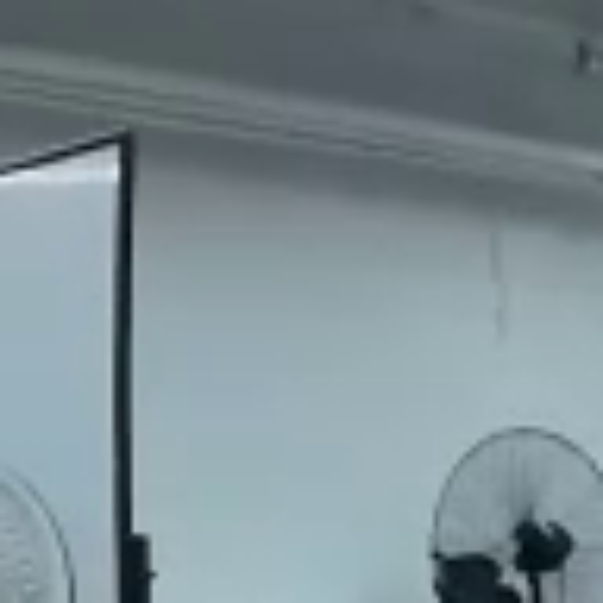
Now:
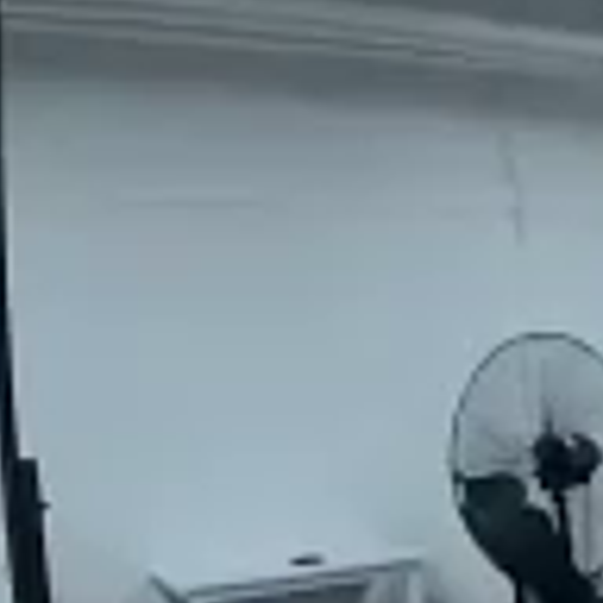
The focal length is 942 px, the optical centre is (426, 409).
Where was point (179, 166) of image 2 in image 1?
[192, 247]
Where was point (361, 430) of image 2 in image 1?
[347, 506]
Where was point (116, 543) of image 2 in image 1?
hidden
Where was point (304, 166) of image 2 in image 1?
[309, 255]
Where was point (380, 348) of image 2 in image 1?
[369, 430]
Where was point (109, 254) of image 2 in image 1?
hidden
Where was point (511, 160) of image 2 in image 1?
[500, 260]
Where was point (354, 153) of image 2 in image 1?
[356, 246]
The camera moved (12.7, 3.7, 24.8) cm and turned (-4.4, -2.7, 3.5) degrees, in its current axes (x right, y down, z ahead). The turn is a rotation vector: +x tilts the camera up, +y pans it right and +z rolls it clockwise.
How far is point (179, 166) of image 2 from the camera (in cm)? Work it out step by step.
In image 1: (192, 247)
Lens distortion: too large to triangulate
Depth by eye: about 353.9 cm
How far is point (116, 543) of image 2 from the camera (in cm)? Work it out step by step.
In image 1: hidden, so can't triangulate
Depth by eye: about 327.7 cm
